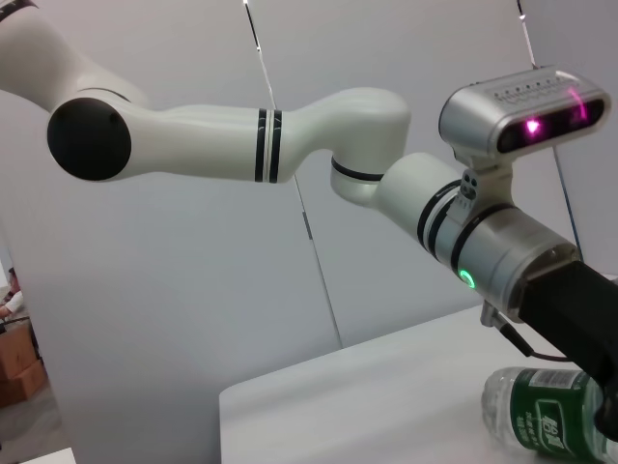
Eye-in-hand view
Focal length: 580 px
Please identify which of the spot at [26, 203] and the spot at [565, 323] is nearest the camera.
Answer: The spot at [565, 323].
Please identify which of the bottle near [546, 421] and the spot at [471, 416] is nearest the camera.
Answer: The bottle near [546, 421].
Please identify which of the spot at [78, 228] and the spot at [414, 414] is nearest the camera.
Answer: The spot at [414, 414].
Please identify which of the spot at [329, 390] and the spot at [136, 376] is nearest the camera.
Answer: The spot at [329, 390].
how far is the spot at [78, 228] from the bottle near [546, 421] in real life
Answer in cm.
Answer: 66.2 centimeters.
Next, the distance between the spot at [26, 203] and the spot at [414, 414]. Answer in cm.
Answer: 59.2 centimeters.
